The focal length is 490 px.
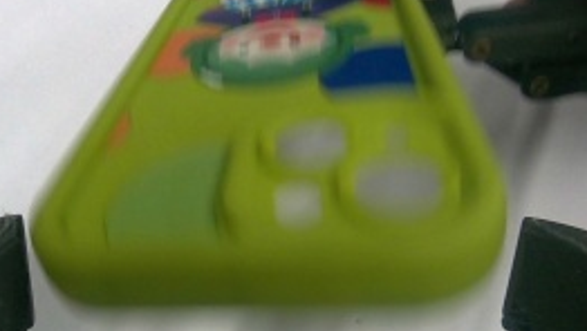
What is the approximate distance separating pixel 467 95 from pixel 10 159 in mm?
215

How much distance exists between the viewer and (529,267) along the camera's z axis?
88 millimetres

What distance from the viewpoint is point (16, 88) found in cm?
21.3

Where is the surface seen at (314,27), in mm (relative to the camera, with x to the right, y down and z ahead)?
(5, -39, 143)

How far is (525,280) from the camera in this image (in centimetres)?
8.9

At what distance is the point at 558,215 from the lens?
22.4 centimetres

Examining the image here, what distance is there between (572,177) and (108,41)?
227mm

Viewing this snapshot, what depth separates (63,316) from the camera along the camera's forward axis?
162 mm

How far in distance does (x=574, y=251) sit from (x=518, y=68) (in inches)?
3.97

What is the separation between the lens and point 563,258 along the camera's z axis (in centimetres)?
8.3

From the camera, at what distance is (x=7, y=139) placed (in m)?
0.197

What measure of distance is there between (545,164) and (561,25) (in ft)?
0.325

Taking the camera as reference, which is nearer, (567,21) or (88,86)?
(567,21)

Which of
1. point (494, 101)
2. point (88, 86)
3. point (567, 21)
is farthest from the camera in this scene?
point (494, 101)

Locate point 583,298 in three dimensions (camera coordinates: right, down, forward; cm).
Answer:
(4.4, 2.1, 8.0)

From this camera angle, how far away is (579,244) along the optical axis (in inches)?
3.19
